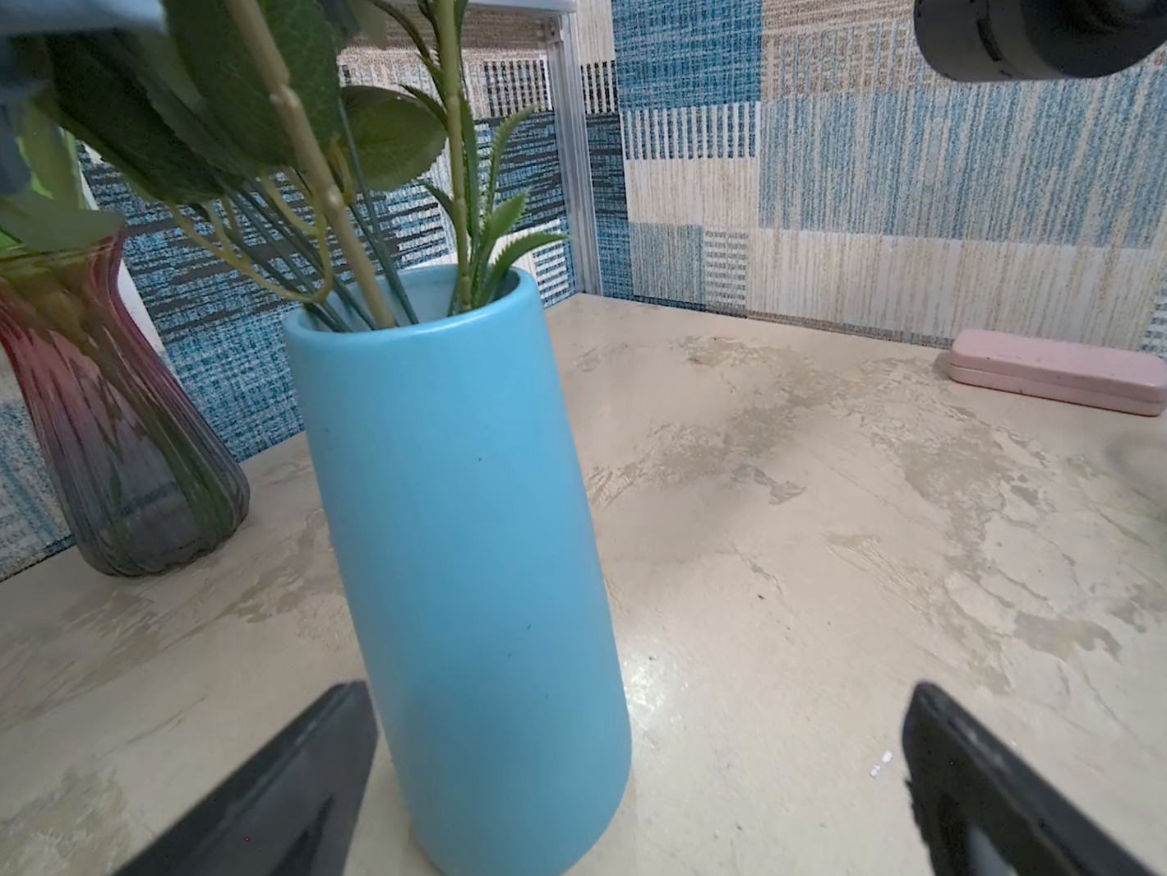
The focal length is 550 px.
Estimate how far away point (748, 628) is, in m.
0.32
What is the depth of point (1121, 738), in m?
0.25
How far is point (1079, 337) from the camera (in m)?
0.59
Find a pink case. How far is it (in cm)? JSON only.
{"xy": [1060, 370], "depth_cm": 49.6}
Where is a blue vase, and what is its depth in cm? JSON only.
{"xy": [441, 442], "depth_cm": 14.7}
